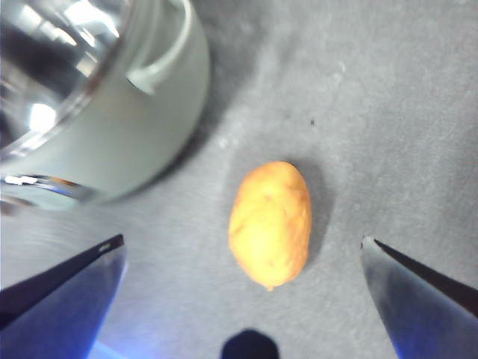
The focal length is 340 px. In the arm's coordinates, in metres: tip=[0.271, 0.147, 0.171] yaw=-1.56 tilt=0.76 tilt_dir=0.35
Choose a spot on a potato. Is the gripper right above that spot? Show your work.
Potato: pixel (270, 223)
Going straight down, the gripper lands at: (291, 267)
Error right in the image ≈ -0.011 m
Error up in the image ≈ 0.028 m
Image right, in the arm's axes = (cos(yaw), sin(yaw)) = (cos(-1.56), sin(-1.56)) = (0.011, -1.000)
Image up, in the arm's axes = (-sin(yaw), cos(yaw)) = (1.000, 0.011)
Move = error right * image right + error up * image up = -0.011 * (0.011, -1.000) + 0.028 * (1.000, 0.011) = (0.028, 0.011) m
Goal = tip + move = (0.271, 0.147) + (0.028, 0.011) = (0.299, 0.158) m
Distance to move = sqrt(0.028^2 + 0.011^2) = 0.030 m
Lined up (within 0.02 m)? 0.030 >= 0.02, so no
